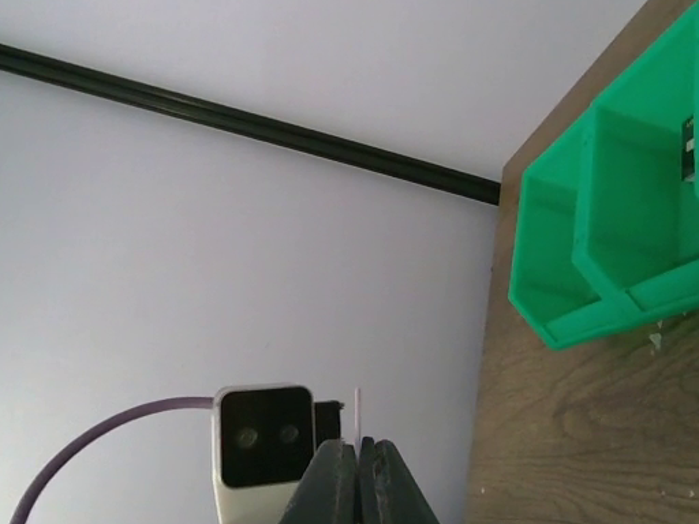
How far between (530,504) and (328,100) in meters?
0.602

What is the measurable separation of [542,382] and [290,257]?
1.366 feet

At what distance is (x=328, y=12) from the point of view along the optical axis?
65.9 cm

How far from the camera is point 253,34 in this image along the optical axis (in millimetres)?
715

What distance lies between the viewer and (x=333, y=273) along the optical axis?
2.705 ft

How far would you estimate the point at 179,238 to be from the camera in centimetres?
80.0

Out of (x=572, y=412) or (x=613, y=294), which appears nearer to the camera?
(x=613, y=294)

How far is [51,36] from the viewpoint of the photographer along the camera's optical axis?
793 mm

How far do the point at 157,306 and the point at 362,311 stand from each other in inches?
11.76

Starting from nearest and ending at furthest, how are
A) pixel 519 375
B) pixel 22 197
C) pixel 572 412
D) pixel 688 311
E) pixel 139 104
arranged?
pixel 688 311 → pixel 572 412 → pixel 519 375 → pixel 22 197 → pixel 139 104

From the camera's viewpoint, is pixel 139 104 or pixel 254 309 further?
pixel 139 104

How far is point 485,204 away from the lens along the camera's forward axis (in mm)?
919

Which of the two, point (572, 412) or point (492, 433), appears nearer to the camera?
point (572, 412)

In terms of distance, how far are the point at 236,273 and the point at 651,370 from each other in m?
0.565

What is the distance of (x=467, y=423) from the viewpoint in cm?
77.6

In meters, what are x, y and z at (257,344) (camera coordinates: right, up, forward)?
(-0.132, -0.119, 0.763)

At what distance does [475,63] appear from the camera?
0.692 meters

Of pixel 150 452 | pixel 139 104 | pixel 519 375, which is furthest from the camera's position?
pixel 139 104

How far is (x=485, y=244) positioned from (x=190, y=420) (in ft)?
1.755

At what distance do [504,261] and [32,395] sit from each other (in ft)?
2.193

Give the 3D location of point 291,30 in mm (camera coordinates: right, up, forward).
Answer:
(-75, 299, 697)

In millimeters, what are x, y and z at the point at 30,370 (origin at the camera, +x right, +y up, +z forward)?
(-423, -144, 696)

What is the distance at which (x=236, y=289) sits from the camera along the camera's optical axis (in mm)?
788
